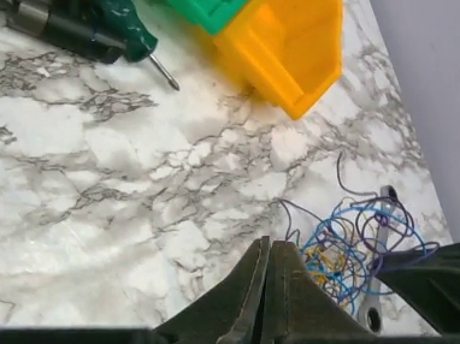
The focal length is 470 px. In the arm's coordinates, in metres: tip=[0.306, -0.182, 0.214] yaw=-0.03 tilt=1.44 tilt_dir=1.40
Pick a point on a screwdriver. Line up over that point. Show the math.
Screwdriver: at (107, 4)
Spot straight below the gripper: (18, 338)
Error right in the image ≈ -0.015 m (measured in the arm's xy plane; from this camera angle, the point appears right of the landing spot)
Error up in the image ≈ 0.234 m
Image right, in the arm's axes = (cos(yaw), sin(yaw)) = (cos(-0.03), sin(-0.03)) = (1.000, -0.030)
Image up, in the arm's axes = (-sin(yaw), cos(yaw)) = (0.030, 1.000)
Move = error right × image right + error up × image up = -0.015 × (1.000, -0.030) + 0.234 × (0.030, 1.000) = (-0.008, 0.234) m
Target = tip + move = (0.306, -0.182) + (-0.008, 0.234) = (0.298, 0.052) m
Length of the move = √((-0.008)² + 0.234²) = 0.234 m
Lined up to begin with (within 0.02 m)? 0.234 ≥ 0.02, so no
